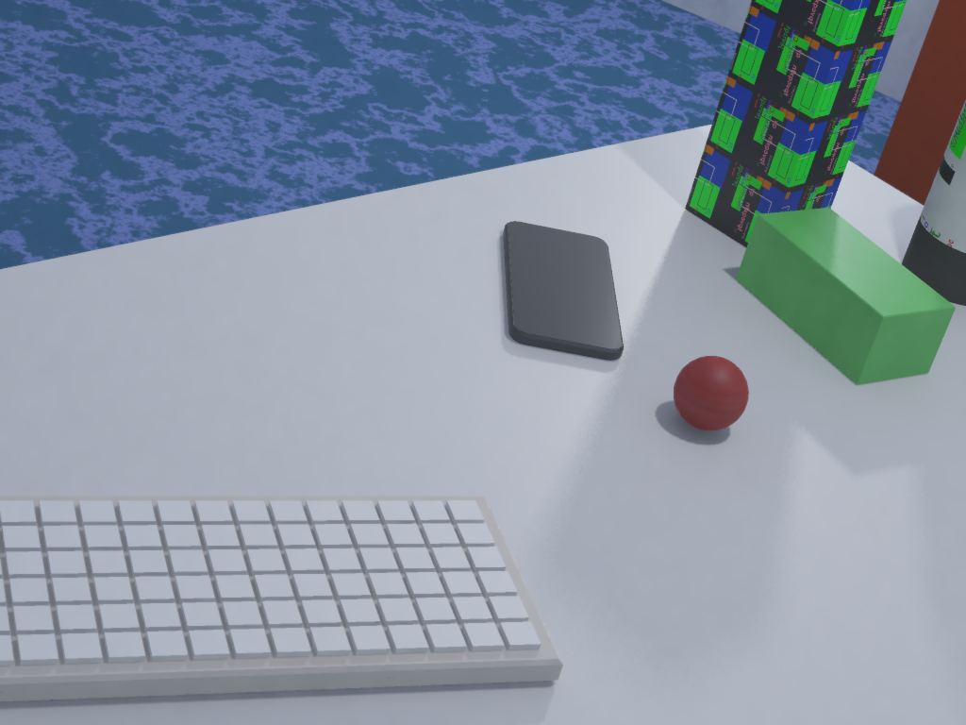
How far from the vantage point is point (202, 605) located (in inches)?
34.16

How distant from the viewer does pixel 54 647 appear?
2.699ft

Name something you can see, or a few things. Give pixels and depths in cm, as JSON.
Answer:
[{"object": "ball", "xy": [710, 393], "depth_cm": 110.1}]

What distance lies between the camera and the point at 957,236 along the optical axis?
1.329 m

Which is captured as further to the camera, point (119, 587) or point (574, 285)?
point (574, 285)

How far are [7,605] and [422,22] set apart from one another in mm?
2657

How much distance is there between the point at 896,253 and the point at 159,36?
1.938 metres

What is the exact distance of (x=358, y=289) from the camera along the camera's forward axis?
1176 millimetres

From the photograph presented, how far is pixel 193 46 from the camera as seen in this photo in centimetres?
308.3

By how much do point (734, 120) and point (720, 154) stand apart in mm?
29

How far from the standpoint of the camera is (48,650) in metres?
0.820

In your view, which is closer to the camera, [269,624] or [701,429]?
[269,624]

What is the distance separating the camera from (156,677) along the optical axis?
0.828 metres

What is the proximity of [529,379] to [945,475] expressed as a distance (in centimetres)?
26.2

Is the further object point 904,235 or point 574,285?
point 904,235

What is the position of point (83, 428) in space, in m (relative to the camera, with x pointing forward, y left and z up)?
(0.990, 0.210, -0.035)

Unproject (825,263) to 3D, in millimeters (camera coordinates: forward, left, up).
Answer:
(1235, -225, 65)

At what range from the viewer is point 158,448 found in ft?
3.247
